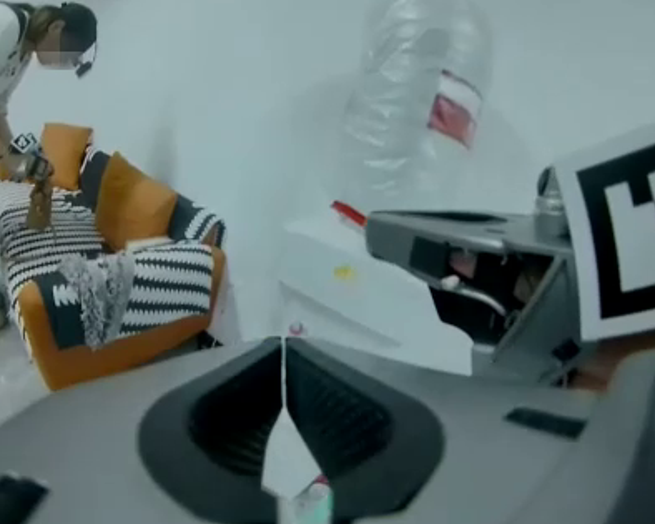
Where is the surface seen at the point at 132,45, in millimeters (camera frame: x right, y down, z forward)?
(-1151, -1278, 871)

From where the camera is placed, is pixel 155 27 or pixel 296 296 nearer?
pixel 296 296

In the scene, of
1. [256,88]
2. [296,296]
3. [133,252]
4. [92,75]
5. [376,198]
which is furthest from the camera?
[92,75]

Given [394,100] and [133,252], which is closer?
[394,100]

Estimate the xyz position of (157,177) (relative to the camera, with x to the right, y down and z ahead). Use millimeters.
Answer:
(-820, -392, 988)

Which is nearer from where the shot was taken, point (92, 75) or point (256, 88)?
point (256, 88)

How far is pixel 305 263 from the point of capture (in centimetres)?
43.8

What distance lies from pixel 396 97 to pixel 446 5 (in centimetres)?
19.2

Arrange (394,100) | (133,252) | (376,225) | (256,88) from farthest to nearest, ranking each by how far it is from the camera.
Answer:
(256,88), (133,252), (394,100), (376,225)

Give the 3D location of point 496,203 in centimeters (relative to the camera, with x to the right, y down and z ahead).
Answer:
(43.2, -13.2, 58.1)

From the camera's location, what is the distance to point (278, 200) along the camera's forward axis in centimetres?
80.0

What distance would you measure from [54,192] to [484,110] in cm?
210.0

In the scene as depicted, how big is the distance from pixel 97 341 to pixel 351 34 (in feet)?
3.70

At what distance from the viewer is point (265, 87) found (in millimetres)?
708

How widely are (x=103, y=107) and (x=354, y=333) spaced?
6.516 feet

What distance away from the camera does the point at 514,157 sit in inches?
21.08

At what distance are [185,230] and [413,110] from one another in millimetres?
866

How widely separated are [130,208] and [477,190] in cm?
117.6

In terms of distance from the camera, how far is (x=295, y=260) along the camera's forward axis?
17.46 inches

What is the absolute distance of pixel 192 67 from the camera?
0.78 m

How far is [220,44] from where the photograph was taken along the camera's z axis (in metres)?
0.71

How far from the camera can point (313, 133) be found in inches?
27.71

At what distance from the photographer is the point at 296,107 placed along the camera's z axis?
696mm
